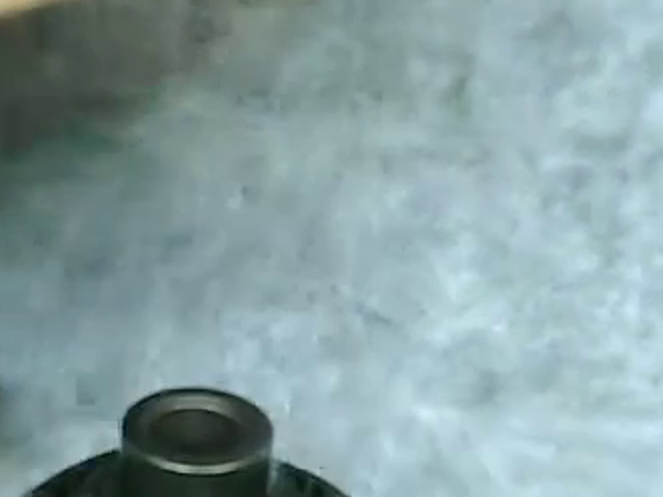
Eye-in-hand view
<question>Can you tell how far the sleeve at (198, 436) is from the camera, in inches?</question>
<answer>The camera is separated from the sleeve at (198, 436) by 4.6 in.</answer>
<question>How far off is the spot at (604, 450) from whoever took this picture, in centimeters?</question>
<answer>Looking through the camera, the spot at (604, 450) is about 14.6 cm away.</answer>
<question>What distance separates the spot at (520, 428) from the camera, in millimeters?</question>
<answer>The range from the camera to the spot at (520, 428) is 143 mm.</answer>
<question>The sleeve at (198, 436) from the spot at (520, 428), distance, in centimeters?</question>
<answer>The distance from the sleeve at (198, 436) to the spot at (520, 428) is 5.4 cm.</answer>
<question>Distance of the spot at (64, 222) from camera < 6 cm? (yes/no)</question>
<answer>no</answer>
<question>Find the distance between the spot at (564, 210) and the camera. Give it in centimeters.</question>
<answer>The estimated depth of the spot at (564, 210) from the camera is 12.9 cm.</answer>
